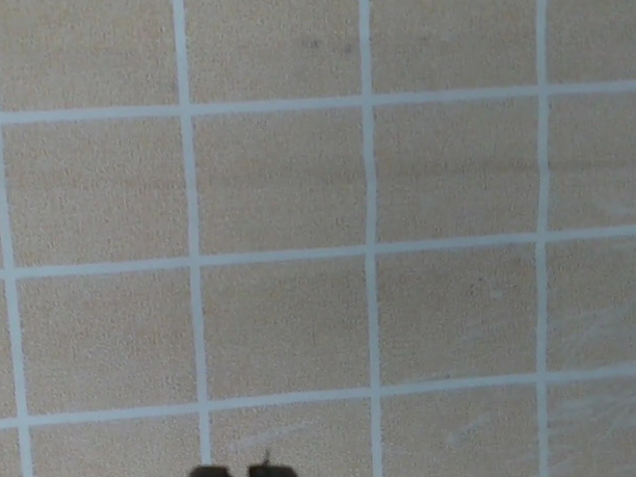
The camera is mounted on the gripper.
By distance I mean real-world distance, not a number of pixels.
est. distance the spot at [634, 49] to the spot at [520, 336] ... 81 millimeters.
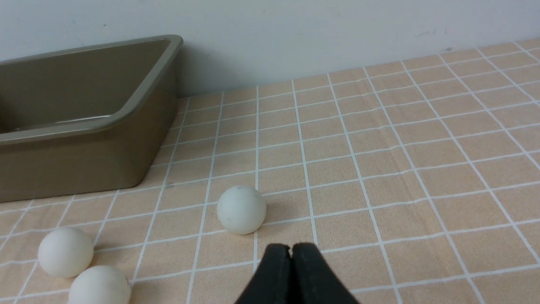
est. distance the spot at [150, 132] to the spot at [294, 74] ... 232 millimeters.
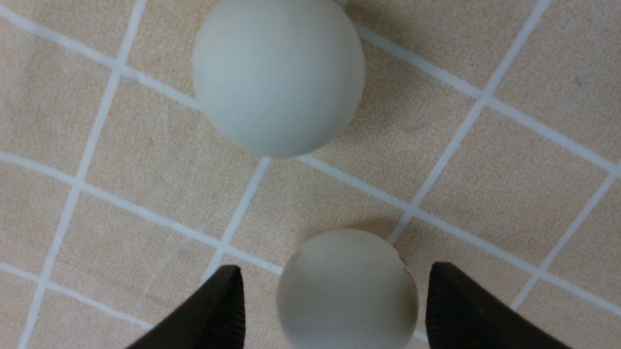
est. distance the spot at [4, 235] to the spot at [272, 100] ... 110 millimeters.
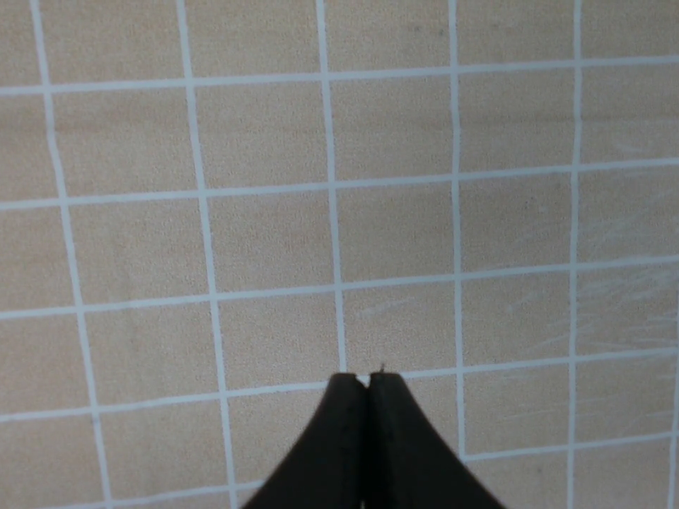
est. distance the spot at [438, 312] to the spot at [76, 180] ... 140 millimeters.
